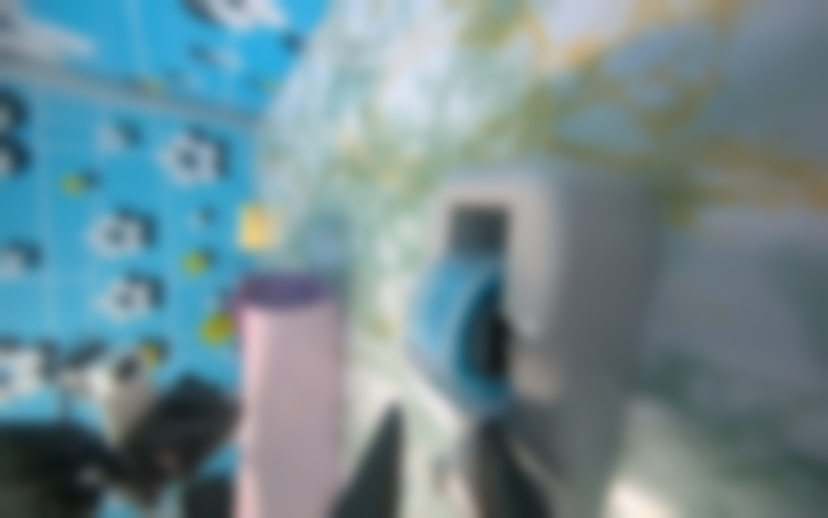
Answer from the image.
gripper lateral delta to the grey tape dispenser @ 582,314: Right by 36 mm.
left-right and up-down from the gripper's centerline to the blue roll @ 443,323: Right by 3 mm, up by 40 mm.
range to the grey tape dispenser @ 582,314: 70 mm.
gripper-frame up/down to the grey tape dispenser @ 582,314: Up by 43 mm.
